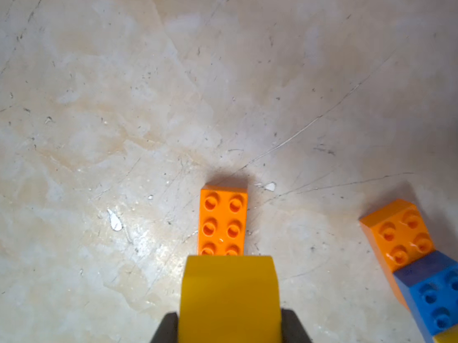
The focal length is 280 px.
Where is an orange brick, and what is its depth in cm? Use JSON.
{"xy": [222, 202], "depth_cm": 18.6}
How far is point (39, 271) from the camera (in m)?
0.216
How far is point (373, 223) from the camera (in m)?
0.183
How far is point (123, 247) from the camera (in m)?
0.210
